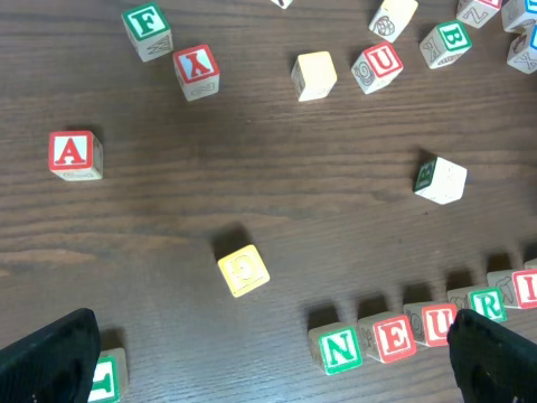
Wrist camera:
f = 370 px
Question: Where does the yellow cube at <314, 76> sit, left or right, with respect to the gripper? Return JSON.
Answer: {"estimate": "right"}

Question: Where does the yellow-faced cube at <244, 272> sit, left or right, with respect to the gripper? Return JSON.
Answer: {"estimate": "left"}

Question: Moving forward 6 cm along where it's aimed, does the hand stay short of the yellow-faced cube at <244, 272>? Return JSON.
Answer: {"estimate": true}

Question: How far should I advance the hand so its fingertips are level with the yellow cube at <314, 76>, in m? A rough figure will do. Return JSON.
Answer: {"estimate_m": 0.26}

